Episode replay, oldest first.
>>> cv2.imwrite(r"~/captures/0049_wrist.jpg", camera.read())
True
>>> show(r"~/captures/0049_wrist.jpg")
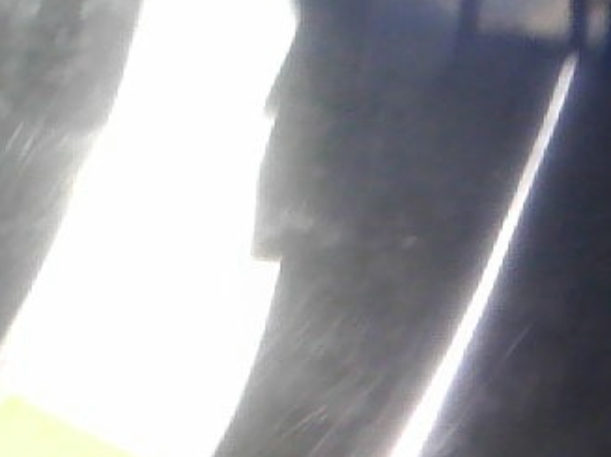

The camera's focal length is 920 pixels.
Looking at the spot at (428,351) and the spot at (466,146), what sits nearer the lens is the spot at (428,351).
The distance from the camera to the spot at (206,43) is 46.0 cm.
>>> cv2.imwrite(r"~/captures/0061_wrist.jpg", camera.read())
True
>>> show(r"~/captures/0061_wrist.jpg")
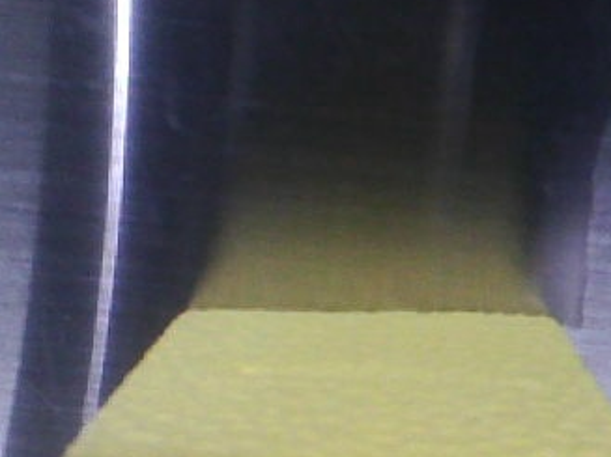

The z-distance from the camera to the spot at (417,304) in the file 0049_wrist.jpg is 33.3 cm.
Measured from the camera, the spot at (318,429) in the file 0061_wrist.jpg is 8.7 cm away.
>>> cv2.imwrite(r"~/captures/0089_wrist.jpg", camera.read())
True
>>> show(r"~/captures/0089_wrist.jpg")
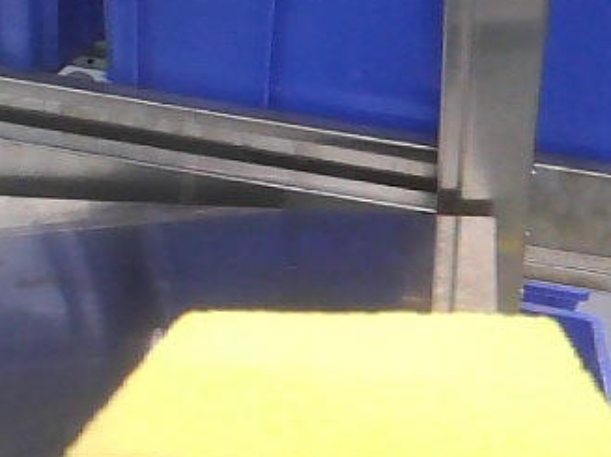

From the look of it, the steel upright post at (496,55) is 58.0 cm from the camera.
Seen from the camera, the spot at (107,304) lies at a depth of 53.1 cm.
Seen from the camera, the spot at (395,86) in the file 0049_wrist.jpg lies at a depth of 42.0 cm.
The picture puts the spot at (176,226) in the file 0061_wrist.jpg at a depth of 15.2 cm.
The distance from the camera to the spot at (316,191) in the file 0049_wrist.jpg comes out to 38.1 cm.
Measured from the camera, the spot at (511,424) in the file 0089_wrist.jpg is 8.3 cm away.
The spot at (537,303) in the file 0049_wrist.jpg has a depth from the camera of 32.5 cm.
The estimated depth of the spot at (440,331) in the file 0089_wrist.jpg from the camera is 10.7 cm.
